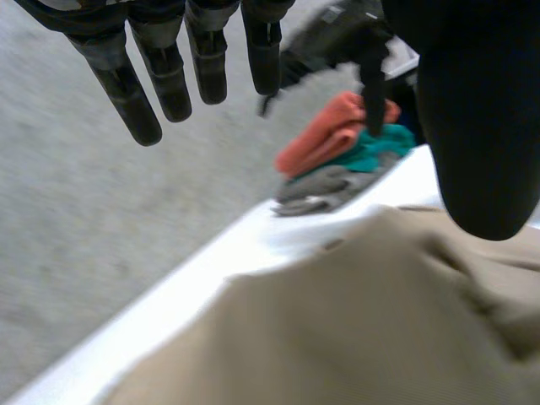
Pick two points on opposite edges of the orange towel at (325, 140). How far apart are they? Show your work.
Physical size ≈ 8.0 cm
Opposite edges: (309, 124), (340, 154)
Size in pixels = sqrt((340 - 309)^2 + (154 - 124)^2) = 43 px
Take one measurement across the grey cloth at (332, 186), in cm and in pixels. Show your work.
Physical size ≈ 26.5 cm
Opposite edges: (275, 212), (399, 158)
Size in pixels = sqrt((399 - 275)^2 + (212 - 158)^2) = 135 px
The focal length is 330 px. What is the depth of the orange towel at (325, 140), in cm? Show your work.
Distance = focal length * physical size / size in pixels = 330 * 8.0 / 43 = 61.4 cm
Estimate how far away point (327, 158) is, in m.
0.600
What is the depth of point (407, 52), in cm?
230.4
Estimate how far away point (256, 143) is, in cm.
105.6
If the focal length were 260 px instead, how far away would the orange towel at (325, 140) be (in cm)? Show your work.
Distance = focal length * physical size / size in pixels = 260 * 8.0 / 43 = 48.4 cm
